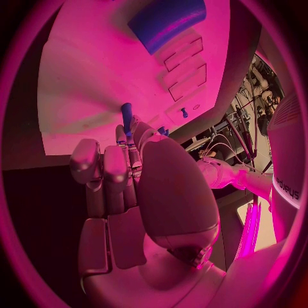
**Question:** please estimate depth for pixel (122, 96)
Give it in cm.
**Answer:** 12 cm

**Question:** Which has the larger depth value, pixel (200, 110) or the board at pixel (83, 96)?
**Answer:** pixel (200, 110)

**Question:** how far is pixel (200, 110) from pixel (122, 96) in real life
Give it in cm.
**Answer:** 26 cm

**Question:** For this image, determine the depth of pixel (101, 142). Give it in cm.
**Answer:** 20 cm

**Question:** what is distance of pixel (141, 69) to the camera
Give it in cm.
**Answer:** 9 cm

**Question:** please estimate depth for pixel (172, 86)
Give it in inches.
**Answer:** 4 in

